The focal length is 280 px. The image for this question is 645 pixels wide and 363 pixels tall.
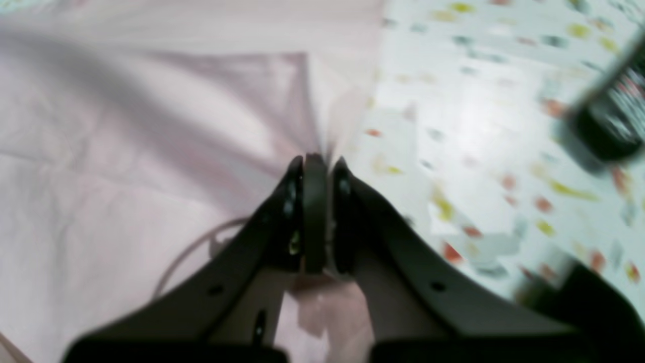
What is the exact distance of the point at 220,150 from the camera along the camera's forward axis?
15.9cm

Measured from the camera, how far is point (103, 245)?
0.511ft

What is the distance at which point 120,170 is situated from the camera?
0.532 ft

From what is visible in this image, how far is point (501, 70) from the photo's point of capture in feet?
0.582

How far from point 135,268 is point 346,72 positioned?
170 mm

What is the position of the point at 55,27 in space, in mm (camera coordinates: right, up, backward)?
(-165, 95, -167)

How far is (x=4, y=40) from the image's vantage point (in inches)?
6.51

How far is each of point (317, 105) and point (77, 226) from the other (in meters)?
0.154

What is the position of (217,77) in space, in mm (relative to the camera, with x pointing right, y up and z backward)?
(-64, 63, -167)

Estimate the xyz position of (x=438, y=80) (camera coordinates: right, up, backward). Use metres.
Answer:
(0.074, 0.065, -0.176)

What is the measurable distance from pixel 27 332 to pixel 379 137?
0.228m

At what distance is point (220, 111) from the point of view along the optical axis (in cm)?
16.5

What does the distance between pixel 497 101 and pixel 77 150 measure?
0.847 feet

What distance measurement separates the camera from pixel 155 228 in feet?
0.524

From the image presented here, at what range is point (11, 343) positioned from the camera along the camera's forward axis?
0.148 meters

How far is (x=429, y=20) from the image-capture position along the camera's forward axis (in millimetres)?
180

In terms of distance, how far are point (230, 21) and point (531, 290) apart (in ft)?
0.804

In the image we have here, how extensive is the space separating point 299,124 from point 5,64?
18.4cm
